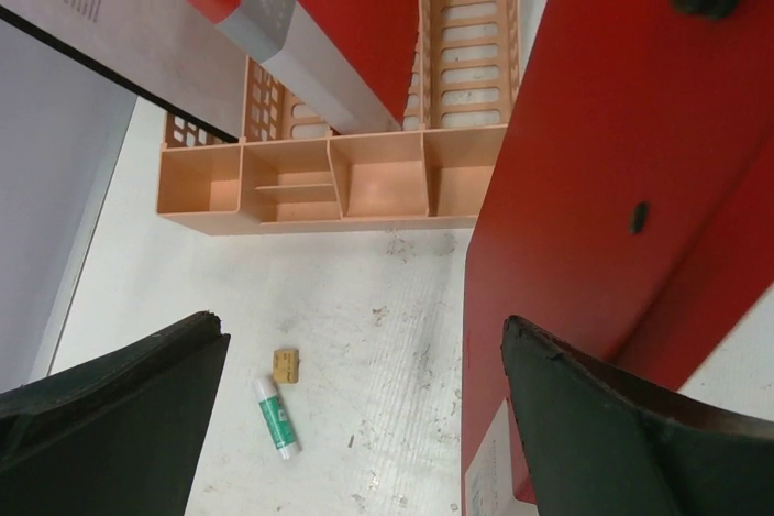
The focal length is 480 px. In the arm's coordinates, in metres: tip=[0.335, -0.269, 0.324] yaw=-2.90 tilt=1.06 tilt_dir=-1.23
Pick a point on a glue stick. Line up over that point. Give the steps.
Glue stick: pixel (267, 395)
Where the gripper would land: (437, 341)
Error right in the image ≈ -0.163 m
Error up in the image ≈ -0.052 m
Image right, in the arm's axes = (cos(yaw), sin(yaw)) = (cos(-2.90), sin(-2.90)) = (-0.971, -0.239)
Image up, in the arm's axes = (-sin(yaw), cos(yaw)) = (0.239, -0.971)
Move = error right * image right + error up * image up = -0.163 * (-0.971, -0.239) + (-0.052) * (0.239, -0.971) = (0.146, 0.089) m
Goal = tip + move = (0.335, -0.269) + (0.146, 0.089) = (0.481, -0.180) m
Distance to move = sqrt(0.146^2 + 0.089^2) = 0.171 m
Lined up already (within 0.02 m)? 0.171 >= 0.02, so no
